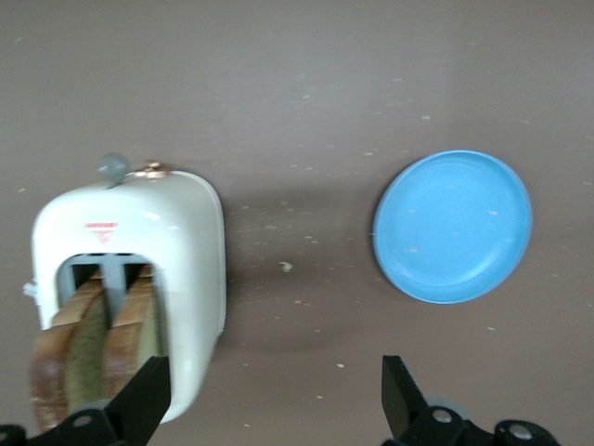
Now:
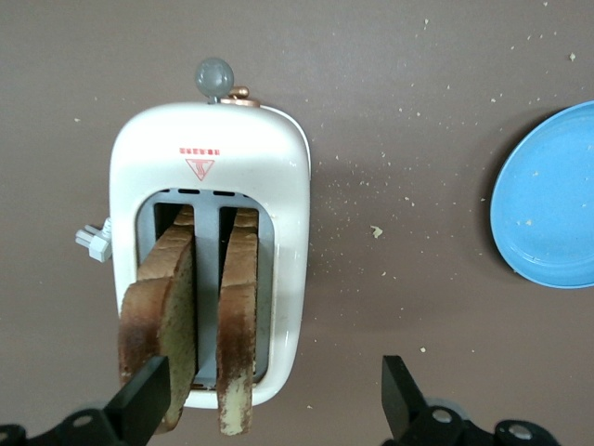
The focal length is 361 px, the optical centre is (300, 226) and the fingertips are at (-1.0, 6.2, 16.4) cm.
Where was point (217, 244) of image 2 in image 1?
[124, 292]
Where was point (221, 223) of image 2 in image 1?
[126, 276]
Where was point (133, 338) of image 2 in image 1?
[40, 371]
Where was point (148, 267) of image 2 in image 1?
[59, 316]
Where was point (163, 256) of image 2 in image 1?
[73, 307]
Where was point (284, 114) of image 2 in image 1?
[194, 177]
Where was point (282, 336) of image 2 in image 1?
[181, 362]
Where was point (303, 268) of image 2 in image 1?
[200, 304]
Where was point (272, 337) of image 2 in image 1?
[172, 363]
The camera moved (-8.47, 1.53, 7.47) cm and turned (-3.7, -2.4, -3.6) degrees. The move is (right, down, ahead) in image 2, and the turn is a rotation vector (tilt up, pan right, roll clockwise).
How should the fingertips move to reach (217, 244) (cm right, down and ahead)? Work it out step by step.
Same point in image 1: (124, 292)
Lens distortion: small
With the camera's turn undone = (124, 292) rotated by (3.7, 2.4, 3.6) degrees = (141, 257)
Parallax in x = 141 - 217 = -76 px
Pixels from centre = 141 - 300 = -159 px
Depth = (focal length * move right - pixels from centre * move ahead) / parallax = (361 * (-8.47) - (-159) * 7.47) / (-76) = (-3057.67 - (-1187.73)) / (-76) = -1869.94 / (-76) = 24.6 cm
Right of the camera = (x - centre x) * depth / focal length = (217 - 300) * 24.6 / 361 = -5.7 cm
Down from the camera = (y - centre y) * depth / focal length = (244 - 226) * 24.6 / 361 = 1.2 cm
Offset = (right, down, depth) - fingertips = (-5.7, 1.2, 24.6) - (-1.0, 6.2, 16.4) = (-4.7, -5.0, 8.2) cm
Between the fingers? no
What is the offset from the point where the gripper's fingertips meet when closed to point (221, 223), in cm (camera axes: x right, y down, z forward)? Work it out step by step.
Same point in image 1: (126, 276)
Lens distortion: small
With the camera's turn undone = (126, 276) rotated by (3.7, 2.4, 3.6) degrees = (143, 241)
Parallax in x = 143 - 221 = -78 px
Pixels from centre = 143 - 300 = -157 px
Depth = (focal length * move right - pixels from centre * move ahead) / parallax = (361 * (-8.47) - (-157) * 7.47) / (-78) = (-3057.67 - (-1172.79)) / (-78) = -1884.88 / (-78) = 24.2 cm
Right of the camera = (x - centre x) * depth / focal length = (221 - 300) * 24.2 / 361 = -5.3 cm
Down from the camera = (y - centre y) * depth / focal length = (223 - 226) * 24.2 / 361 = -0.2 cm
Offset = (right, down, depth) - fingertips = (-5.3, -0.2, 24.2) - (-1.0, 6.2, 16.4) = (-4.3, -6.4, 7.8) cm
Between the fingers? no
